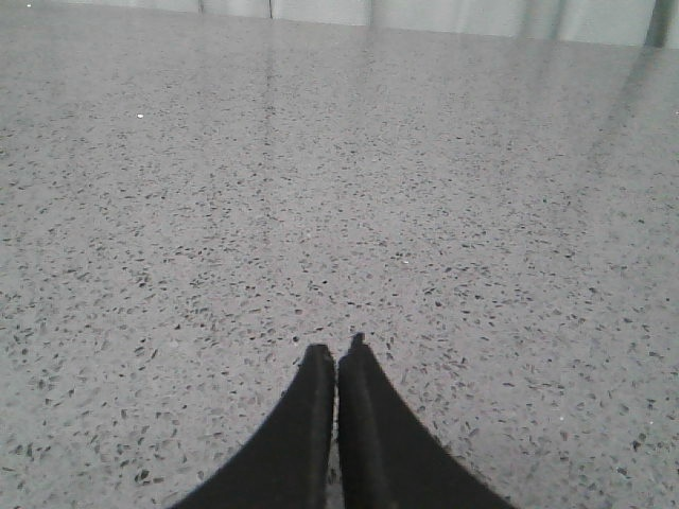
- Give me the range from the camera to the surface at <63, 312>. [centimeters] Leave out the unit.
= 18.6
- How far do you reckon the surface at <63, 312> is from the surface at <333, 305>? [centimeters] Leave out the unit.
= 9.6
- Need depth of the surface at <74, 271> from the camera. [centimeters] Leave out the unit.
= 20.3
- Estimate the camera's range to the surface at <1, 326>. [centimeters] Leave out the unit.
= 17.8
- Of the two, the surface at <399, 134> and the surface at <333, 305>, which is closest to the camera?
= surface at <333, 305>
